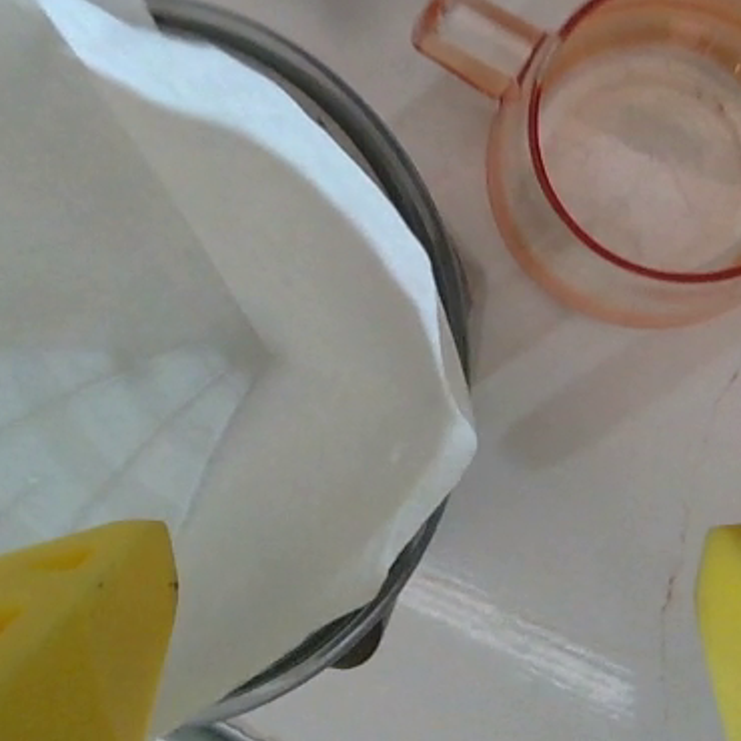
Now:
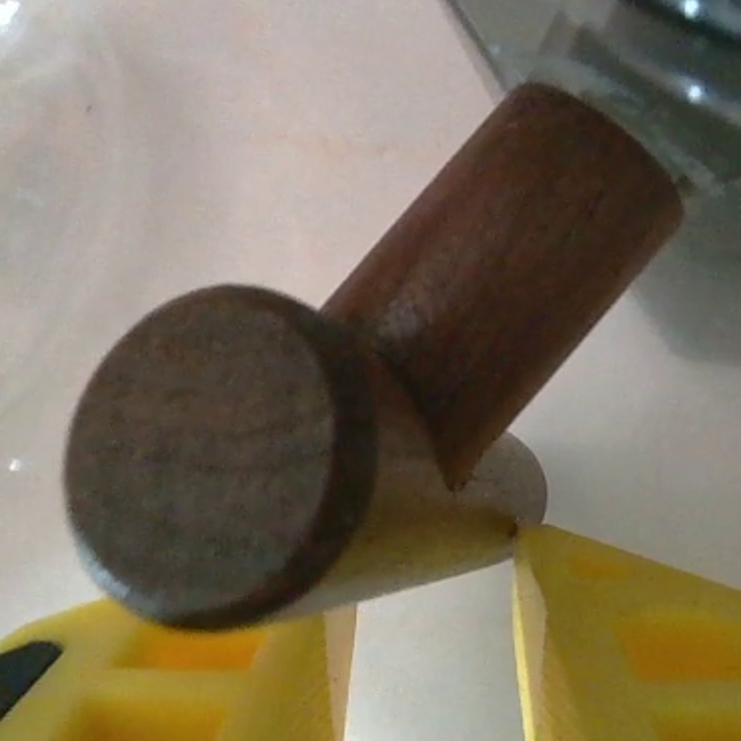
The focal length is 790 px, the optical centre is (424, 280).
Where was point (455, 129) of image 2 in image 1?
out of view
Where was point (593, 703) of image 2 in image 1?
on the gripper
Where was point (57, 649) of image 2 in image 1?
on the gripper
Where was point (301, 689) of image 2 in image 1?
on the gripper
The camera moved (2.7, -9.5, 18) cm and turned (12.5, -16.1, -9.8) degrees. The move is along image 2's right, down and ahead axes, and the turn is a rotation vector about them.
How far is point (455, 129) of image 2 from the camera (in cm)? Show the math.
Same point in image 1: out of view, so can't triangulate
Estimated depth ~ 14.8 cm
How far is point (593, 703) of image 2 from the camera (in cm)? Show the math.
Same point in image 1: it moves with the camera, so can't triangulate
Estimated depth ~ 5.7 cm
